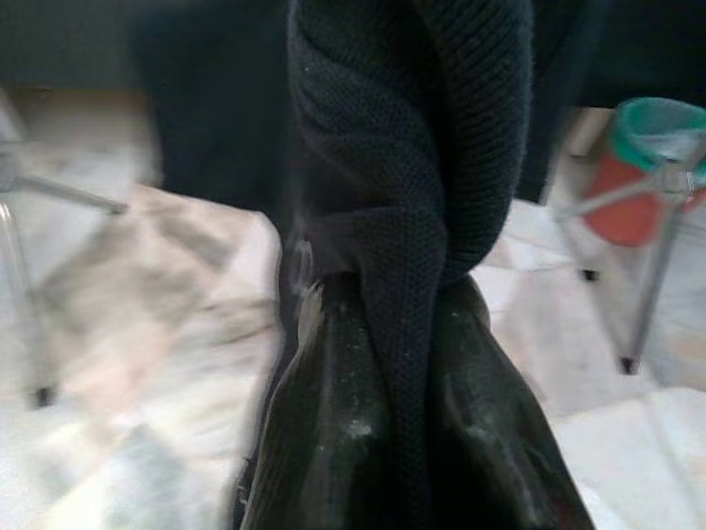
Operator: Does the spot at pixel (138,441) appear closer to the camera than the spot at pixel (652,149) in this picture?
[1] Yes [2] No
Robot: 1
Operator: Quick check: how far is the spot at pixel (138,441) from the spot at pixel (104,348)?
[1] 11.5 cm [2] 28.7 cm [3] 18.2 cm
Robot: 3
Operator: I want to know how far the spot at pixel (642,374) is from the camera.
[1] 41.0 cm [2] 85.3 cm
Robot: 2
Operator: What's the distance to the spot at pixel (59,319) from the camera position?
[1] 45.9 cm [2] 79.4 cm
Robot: 2
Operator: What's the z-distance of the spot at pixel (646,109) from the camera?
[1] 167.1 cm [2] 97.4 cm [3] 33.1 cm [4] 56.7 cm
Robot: 2
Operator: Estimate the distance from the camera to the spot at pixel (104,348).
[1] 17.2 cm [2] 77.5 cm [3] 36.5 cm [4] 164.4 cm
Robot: 2
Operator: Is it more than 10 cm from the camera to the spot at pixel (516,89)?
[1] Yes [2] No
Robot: 2
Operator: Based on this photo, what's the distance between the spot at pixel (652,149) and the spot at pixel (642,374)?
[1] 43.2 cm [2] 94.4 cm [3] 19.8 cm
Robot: 1
